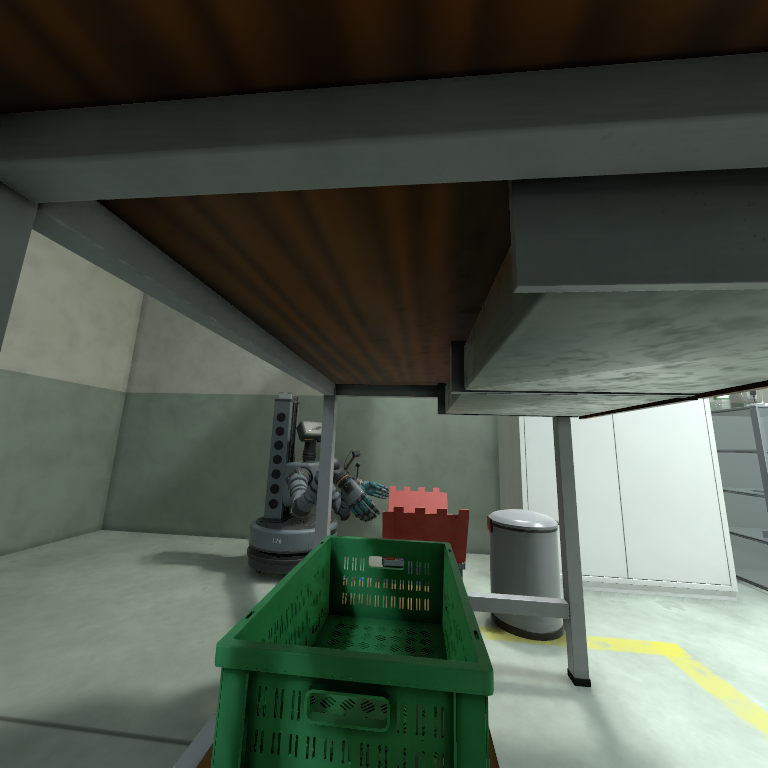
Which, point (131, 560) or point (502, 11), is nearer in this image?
point (502, 11)

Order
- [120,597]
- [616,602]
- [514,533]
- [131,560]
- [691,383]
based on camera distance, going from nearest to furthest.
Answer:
1. [691,383]
2. [514,533]
3. [120,597]
4. [616,602]
5. [131,560]

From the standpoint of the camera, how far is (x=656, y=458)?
1.58 meters

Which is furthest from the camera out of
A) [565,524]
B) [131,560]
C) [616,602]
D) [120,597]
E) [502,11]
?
[131,560]

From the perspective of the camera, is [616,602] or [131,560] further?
[131,560]

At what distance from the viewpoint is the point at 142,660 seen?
0.94 m

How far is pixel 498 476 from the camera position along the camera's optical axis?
81.14 inches

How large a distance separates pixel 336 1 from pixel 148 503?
2.81 m

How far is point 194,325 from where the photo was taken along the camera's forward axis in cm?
247.6

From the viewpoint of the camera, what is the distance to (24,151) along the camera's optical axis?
0.667 ft

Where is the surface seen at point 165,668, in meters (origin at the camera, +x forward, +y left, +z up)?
(0.909, 0.602, -0.784)

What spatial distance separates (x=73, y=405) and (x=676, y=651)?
3.13 meters

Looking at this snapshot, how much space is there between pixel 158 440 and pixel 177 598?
135.3 cm

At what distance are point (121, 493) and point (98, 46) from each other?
111.89 inches

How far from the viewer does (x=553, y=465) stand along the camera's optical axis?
1621mm

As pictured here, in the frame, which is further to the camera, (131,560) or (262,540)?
(131,560)

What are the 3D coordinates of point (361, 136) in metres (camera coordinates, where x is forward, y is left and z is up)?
(0.181, 0.012, 0.136)

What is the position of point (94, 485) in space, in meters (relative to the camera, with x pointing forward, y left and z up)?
(2.195, 1.927, -0.676)

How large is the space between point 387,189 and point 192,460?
8.206 ft

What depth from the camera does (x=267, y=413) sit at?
2.29 meters

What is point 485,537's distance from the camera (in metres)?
2.00

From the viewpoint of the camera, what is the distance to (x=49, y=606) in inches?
47.98

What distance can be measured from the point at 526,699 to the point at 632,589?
3.342 ft
